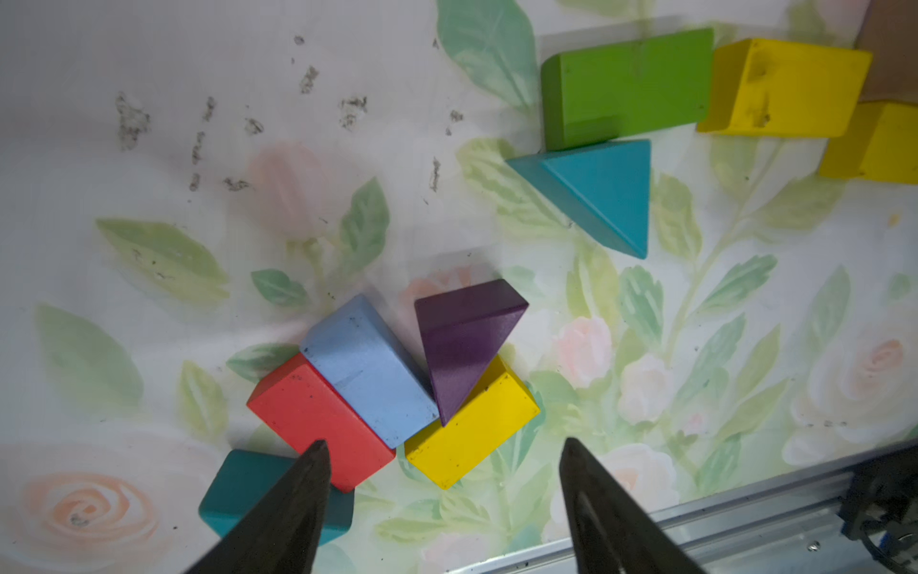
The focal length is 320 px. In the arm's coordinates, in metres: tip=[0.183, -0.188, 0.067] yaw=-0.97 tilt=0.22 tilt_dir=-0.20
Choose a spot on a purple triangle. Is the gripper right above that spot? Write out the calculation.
Purple triangle: at (466, 319)
Where the gripper would land: (437, 393)
Error right in the image ≈ 0.011 m
Error up in the image ≈ 0.027 m
Image right, in the arm's axes = (cos(yaw), sin(yaw)) = (cos(-0.97), sin(-0.97)) = (0.565, -0.825)
Image up, in the arm's axes = (-sin(yaw), cos(yaw)) = (0.825, 0.565)
Move = error right × image right + error up × image up = 0.011 × (0.565, -0.825) + 0.027 × (0.825, 0.565) = (0.028, 0.006) m
Goal = tip + move = (0.183, -0.188) + (0.028, 0.006) = (0.211, -0.182) m
Length of the move = √(0.028² + 0.006²) = 0.029 m
Lined up (within 0.02 m)? 0.029 ≥ 0.02, so no
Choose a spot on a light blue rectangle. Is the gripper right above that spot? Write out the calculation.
Light blue rectangle: at (352, 347)
Where the gripper would land: (437, 393)
Error right in the image ≈ -0.031 m
Error up in the image ≈ 0.014 m
Image right, in the arm's axes = (cos(yaw), sin(yaw)) = (cos(-0.97), sin(-0.97)) = (0.565, -0.825)
Image up, in the arm's axes = (-sin(yaw), cos(yaw)) = (0.825, 0.565)
Move = error right × image right + error up × image up = -0.031 × (0.565, -0.825) + 0.014 × (0.825, 0.565) = (-0.006, 0.033) m
Goal = tip + move = (0.183, -0.188) + (-0.006, 0.033) = (0.177, -0.155) m
Length of the move = √((-0.006)² + 0.033²) = 0.034 m
Lined up (within 0.02 m)? 0.034 ≥ 0.02, so no
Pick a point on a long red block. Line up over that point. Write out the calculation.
Long red block: at (294, 399)
Where the gripper would land: (437, 393)
Error right in the image ≈ -0.055 m
Error up in the image ≈ -0.005 m
Image right, in the arm's axes = (cos(yaw), sin(yaw)) = (cos(-0.97), sin(-0.97)) = (0.565, -0.825)
Image up, in the arm's axes = (-sin(yaw), cos(yaw)) = (0.825, 0.565)
Move = error right × image right + error up × image up = -0.055 × (0.565, -0.825) + (-0.005) × (0.825, 0.565) = (-0.035, 0.043) m
Goal = tip + move = (0.183, -0.188) + (-0.035, 0.043) = (0.148, -0.145) m
Length of the move = √((-0.035)² + 0.043²) = 0.055 m
Already lined up (within 0.02 m)? 0.055 ≥ 0.02, so no
